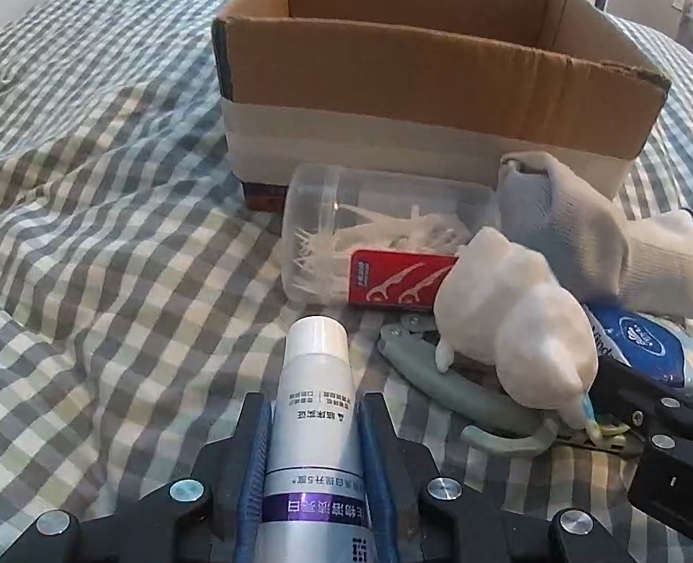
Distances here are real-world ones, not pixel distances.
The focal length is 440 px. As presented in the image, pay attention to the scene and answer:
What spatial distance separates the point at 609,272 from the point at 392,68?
0.409 feet

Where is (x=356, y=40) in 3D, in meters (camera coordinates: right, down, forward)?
(0.005, -0.097, 0.160)

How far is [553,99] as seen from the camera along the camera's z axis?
170mm

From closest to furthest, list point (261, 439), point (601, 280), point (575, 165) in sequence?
point (261, 439), point (601, 280), point (575, 165)

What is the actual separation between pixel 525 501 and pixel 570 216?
108 mm

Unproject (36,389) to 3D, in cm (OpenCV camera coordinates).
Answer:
(-12.8, 4.4, 14.8)

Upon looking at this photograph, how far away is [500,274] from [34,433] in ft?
0.581

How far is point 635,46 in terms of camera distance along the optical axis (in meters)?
0.183

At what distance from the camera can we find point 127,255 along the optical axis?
18.8 cm

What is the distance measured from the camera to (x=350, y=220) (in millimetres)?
190

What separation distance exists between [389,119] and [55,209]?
7.94 inches

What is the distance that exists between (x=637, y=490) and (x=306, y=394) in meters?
0.100

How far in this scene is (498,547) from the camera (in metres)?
0.061

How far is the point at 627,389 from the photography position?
0.435ft

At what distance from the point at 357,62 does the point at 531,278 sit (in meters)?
0.109

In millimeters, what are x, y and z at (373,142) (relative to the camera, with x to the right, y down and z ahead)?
(13, -63, 196)

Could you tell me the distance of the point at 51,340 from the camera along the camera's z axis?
0.178 meters

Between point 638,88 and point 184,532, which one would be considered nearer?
point 184,532

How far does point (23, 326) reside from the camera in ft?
0.582

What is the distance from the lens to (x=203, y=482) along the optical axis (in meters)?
0.076

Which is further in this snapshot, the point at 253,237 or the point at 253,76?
the point at 253,237

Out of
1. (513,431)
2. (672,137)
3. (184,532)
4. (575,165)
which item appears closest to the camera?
(184,532)

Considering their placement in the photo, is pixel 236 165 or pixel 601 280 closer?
pixel 601 280
